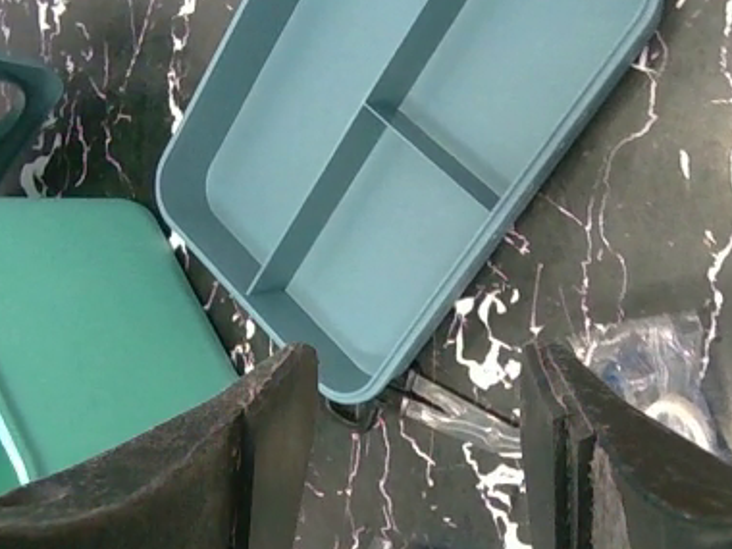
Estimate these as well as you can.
distance from point 644,145 to point 95,193 in centimetres?
31.5

Camera-to-point 644,145 range in centimetres?
27.1

Is it more than 100 centimetres from the camera to point 156,54?
Nope.

Please estimate how far point 156,54 lies from point 444,392. Measure in centimetres.
23.6

Estimate depth: point 444,392. Measure in centimetres.
33.0

